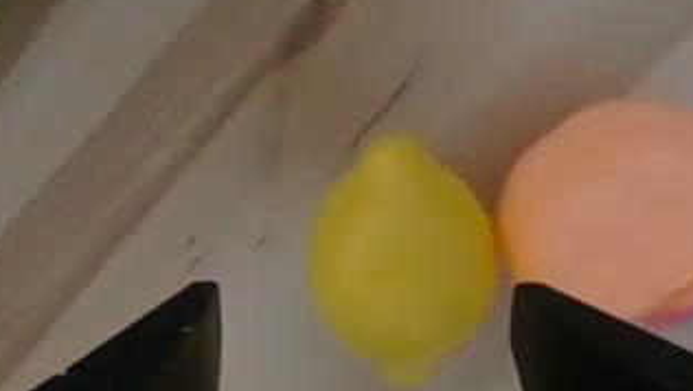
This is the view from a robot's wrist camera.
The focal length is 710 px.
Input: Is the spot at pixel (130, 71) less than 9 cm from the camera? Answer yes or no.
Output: no
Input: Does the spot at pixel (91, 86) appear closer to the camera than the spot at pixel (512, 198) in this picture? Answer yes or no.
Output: no
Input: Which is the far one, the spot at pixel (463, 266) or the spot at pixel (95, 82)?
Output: the spot at pixel (95, 82)
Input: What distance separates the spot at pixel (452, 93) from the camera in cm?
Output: 17.6 cm
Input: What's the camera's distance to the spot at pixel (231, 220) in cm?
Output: 18.7 cm
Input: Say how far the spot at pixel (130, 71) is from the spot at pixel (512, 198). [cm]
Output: 9.8 cm
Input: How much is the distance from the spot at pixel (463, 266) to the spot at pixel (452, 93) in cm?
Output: 4.8 cm
